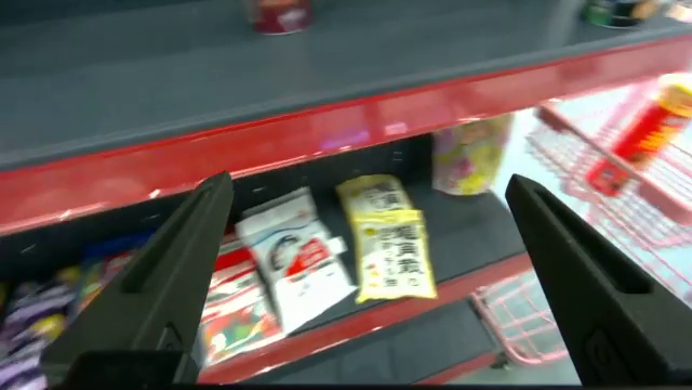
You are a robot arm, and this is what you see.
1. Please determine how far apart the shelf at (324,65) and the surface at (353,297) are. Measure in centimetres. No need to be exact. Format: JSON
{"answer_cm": 41}
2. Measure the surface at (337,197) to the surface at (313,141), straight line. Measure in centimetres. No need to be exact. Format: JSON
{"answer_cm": 49}
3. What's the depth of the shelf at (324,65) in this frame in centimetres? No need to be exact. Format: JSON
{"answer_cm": 32}
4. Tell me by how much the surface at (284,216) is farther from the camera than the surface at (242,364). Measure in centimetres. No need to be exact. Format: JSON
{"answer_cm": 11}
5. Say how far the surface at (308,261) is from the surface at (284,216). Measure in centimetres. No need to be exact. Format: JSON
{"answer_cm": 10}
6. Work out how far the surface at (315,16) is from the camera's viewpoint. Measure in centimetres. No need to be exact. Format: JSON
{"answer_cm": 42}
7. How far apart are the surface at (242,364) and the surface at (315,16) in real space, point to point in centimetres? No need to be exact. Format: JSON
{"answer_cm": 51}
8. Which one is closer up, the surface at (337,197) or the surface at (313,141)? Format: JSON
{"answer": "surface at (313,141)"}
